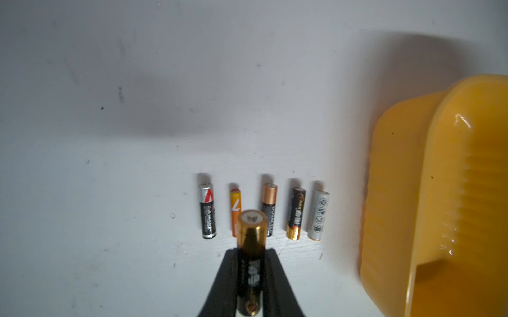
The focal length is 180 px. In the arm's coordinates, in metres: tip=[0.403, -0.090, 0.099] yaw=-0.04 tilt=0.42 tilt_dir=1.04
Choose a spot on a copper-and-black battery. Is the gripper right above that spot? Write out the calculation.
Copper-and-black battery: at (251, 236)
Where the gripper would land: (251, 256)
Error right in the picture ≈ -0.004 m
Error up in the picture ≈ 0.019 m
Picture right, in the arm's axes = (cos(yaw), sin(yaw)) = (cos(-0.04), sin(-0.04)) = (0.999, -0.040)
Picture up, in the arm's axes = (-sin(yaw), cos(yaw)) = (0.040, 0.999)
Move = error right × picture right + error up × picture up = -0.004 × (0.999, -0.040) + 0.019 × (0.040, 0.999) = (-0.003, 0.019) m
Target = tip + move = (0.403, -0.090) + (-0.003, 0.019) = (0.400, -0.071) m
Distance to move = √((-0.003)² + 0.019²) = 0.019 m
Lined up (within 0.02 m)? 0.019 < 0.02, so yes
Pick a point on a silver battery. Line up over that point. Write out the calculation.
Silver battery: at (320, 205)
Where the gripper would land: (251, 256)
Error right in the picture ≈ 0.086 m
Error up in the picture ≈ -0.006 m, after correcting for the viewing angle (in raw pixels, the point is above the landing spot)
Picture right, in the arm's axes = (cos(yaw), sin(yaw)) = (cos(-0.04), sin(-0.04)) = (0.999, -0.040)
Picture up, in the arm's axes = (-sin(yaw), cos(yaw)) = (0.040, 0.999)
Move = error right × picture right + error up × picture up = 0.086 × (0.999, -0.040) + (-0.006) × (0.040, 0.999) = (0.086, -0.009) m
Target = tip + move = (0.403, -0.090) + (0.086, -0.009) = (0.489, -0.099) m
Distance to move = √(0.086² + (-0.009)²) = 0.086 m
Lined up already (within 0.02 m)? 0.086 ≥ 0.02, so no
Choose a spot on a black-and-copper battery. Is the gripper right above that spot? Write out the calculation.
Black-and-copper battery: at (293, 229)
Where the gripper would land: (251, 256)
Error right in the picture ≈ 0.058 m
Error up in the picture ≈ -0.028 m, after correcting for the viewing angle (in raw pixels, the point is above the landing spot)
Picture right, in the arm's axes = (cos(yaw), sin(yaw)) = (cos(-0.04), sin(-0.04)) = (0.999, -0.040)
Picture up, in the arm's axes = (-sin(yaw), cos(yaw)) = (0.040, 0.999)
Move = error right × picture right + error up × picture up = 0.058 × (0.999, -0.040) + (-0.028) × (0.040, 0.999) = (0.057, -0.030) m
Target = tip + move = (0.403, -0.090) + (0.057, -0.030) = (0.460, -0.120) m
Distance to move = √(0.057² + (-0.030)²) = 0.064 m
Lined up (within 0.02 m)? 0.064 ≥ 0.02, so no
